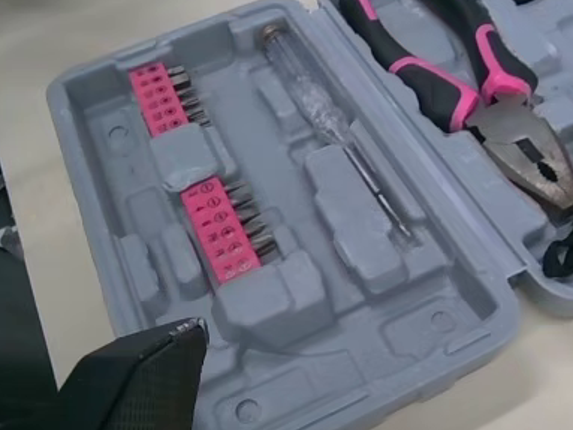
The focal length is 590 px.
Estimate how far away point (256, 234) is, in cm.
21.5
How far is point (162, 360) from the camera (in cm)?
8.2
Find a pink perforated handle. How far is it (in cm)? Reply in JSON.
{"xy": [232, 258], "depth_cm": 20.6}
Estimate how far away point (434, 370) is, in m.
0.178
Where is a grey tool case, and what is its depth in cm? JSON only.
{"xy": [355, 325], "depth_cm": 19.7}
